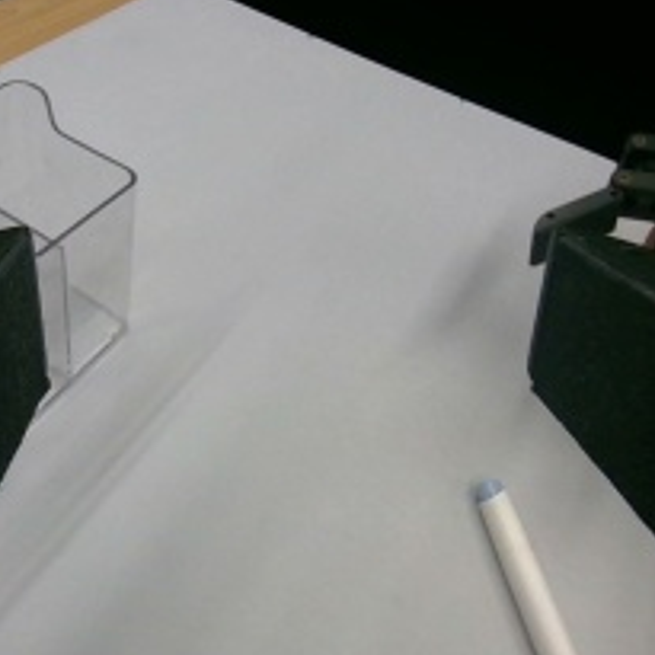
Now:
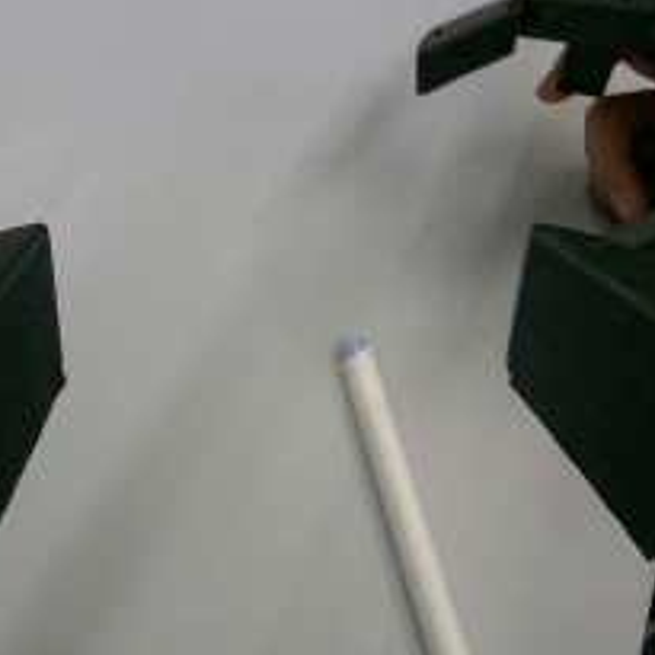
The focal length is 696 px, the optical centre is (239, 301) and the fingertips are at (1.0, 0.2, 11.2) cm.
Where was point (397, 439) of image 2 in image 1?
[541, 579]
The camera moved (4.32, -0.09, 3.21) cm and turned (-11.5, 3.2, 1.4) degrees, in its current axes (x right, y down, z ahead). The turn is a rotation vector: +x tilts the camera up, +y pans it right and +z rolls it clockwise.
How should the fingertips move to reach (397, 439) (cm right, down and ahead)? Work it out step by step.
In image 1: (541, 579)
Lens distortion: small
Without the rotation = (541, 579) rotated by (11.5, -3.2, -1.4) degrees = (485, 417)
Shift in x = 485 − 397 = 88 px
Pixels from centre = 485 − 239 = 246 px
Depth = (focal length × move right − pixels from centre × move ahead) ÷ shift = (696 × 4.32 − 246 × 3.21) ÷ 88 = (3006.72 − 789.66) ÷ 88 = 2217.06 ÷ 88 = 25.2 cm
Right of the camera = (x − centre x) × depth ÷ focal length = (397 − 239) × 25.2 ÷ 696 = 5.7 cm
Down from the camera = (y − centre y) × depth ÷ focal length = (439 − 301) × 25.2 ÷ 696 = 5.0 cm
From the fingertips = (right, down, depth) − fingertips = (5.7, 5.0, 25.2) − (1.0, 0.2, 11.2) = (4.7, 4.8, 14.0) cm
If I closed now, would that point be between the fingertips? no
